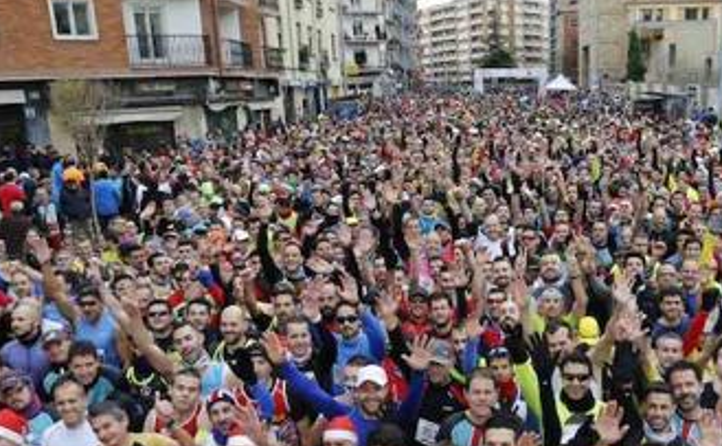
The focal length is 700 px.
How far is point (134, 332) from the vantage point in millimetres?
6142

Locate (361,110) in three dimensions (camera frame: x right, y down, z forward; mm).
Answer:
(227, -6929, 44910)

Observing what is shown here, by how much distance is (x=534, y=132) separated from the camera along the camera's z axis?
22.9m

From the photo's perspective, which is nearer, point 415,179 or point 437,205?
point 437,205

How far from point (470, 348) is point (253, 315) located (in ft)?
9.94

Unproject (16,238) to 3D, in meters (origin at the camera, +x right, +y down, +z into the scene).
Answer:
(-5.43, 0.29, 12.55)

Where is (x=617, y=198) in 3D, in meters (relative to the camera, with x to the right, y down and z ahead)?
(4.36, -0.42, 11.37)

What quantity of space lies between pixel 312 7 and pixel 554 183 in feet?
126

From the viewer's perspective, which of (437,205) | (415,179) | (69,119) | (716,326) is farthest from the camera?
(69,119)

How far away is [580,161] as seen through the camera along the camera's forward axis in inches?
666

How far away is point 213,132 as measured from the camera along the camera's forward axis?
95.7 feet

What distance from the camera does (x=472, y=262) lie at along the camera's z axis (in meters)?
7.24

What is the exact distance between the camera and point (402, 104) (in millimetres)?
46487

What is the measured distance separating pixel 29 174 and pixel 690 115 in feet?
97.1

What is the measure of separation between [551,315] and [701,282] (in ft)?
6.02

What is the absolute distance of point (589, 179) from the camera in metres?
14.6

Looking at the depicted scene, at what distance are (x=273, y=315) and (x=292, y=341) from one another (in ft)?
4.94

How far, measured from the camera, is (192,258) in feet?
29.5

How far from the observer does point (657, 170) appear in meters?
14.9

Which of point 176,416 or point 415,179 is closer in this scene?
point 176,416

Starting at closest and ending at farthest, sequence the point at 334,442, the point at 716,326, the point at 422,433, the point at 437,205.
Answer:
the point at 334,442, the point at 422,433, the point at 716,326, the point at 437,205

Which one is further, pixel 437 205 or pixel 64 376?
pixel 437 205

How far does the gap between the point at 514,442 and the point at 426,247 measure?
18.4ft
